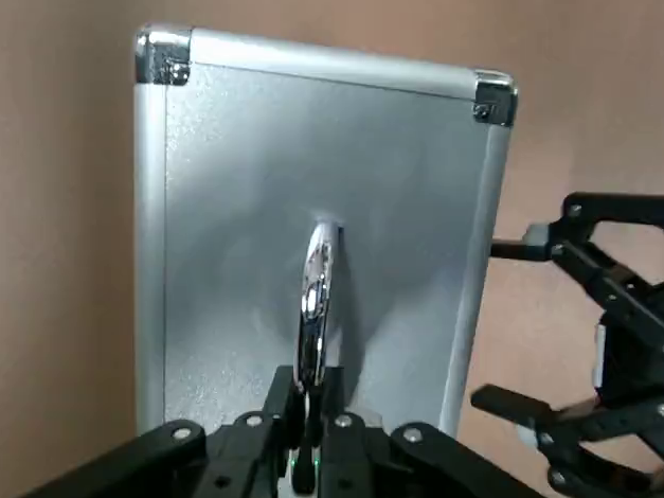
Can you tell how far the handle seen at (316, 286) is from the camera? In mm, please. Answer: 135 millimeters
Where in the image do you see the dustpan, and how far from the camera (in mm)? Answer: dustpan not found
